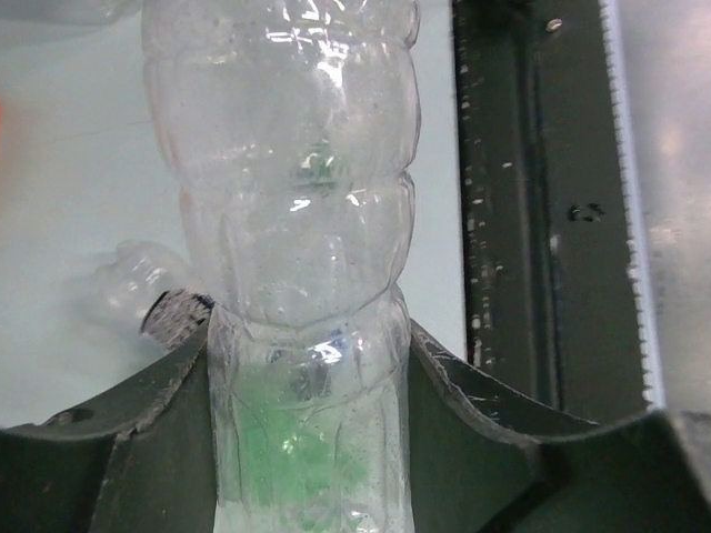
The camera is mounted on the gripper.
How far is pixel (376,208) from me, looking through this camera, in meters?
0.093 meters from the camera.
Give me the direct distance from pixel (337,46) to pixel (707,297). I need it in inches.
About 15.2 inches.
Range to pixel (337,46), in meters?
Maybe 0.083 meters.
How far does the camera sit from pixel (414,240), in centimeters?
Pixel (414,240) sits about 37.8 centimeters away.
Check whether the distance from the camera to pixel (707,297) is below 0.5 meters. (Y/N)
Y
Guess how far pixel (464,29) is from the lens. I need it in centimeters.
It's 41.5 centimeters away.
